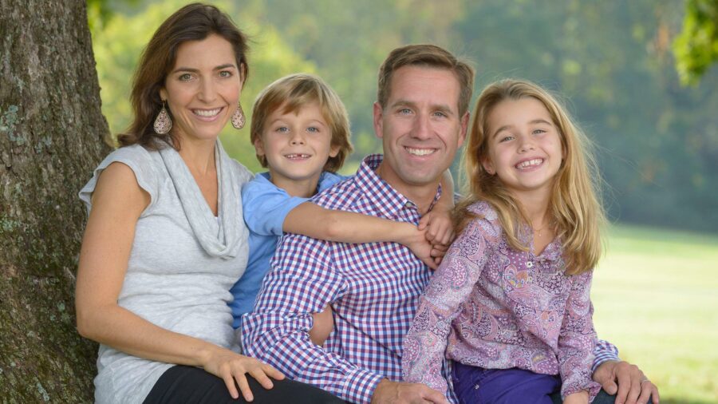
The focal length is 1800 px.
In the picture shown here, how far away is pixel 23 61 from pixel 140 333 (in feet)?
4.48

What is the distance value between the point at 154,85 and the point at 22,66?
0.49m

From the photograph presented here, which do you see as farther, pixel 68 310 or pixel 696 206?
pixel 696 206

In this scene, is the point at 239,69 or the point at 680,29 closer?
the point at 239,69

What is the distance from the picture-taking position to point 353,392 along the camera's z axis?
17.9ft

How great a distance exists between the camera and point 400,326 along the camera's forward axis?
6.11 metres

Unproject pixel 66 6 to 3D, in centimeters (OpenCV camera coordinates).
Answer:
(-108, -72, 662)

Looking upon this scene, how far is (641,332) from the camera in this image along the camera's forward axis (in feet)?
98.2

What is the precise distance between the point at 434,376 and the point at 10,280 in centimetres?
139

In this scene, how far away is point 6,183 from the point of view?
5.96 meters

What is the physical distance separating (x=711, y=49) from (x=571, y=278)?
9.24m

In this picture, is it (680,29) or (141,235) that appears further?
(680,29)

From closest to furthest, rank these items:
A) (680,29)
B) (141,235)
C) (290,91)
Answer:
(141,235) → (290,91) → (680,29)

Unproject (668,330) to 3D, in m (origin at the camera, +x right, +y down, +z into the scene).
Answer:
(5.18, 2.15, 30.17)

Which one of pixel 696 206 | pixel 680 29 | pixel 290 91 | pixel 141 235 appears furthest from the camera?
pixel 696 206

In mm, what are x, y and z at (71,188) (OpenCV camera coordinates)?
(-1018, -47, 6371)

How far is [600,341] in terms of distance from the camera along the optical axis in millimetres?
6406

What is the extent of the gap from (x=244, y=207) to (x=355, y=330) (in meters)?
0.61

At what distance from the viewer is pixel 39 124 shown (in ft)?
20.5

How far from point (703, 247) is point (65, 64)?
5508cm

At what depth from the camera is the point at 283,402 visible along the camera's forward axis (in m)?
5.06

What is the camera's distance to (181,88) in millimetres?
6039

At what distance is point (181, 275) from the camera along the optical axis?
5754 mm
